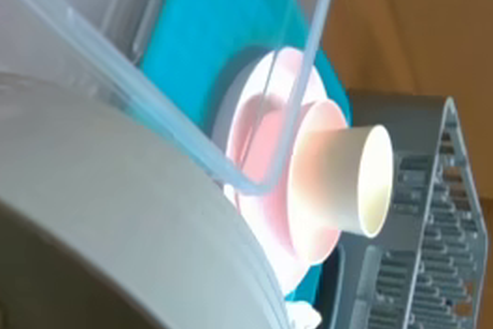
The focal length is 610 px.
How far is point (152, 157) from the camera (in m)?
0.093
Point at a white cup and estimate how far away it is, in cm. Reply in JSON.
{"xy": [340, 165], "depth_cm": 39.3}
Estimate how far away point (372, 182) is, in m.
0.414
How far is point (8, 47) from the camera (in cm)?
24.5
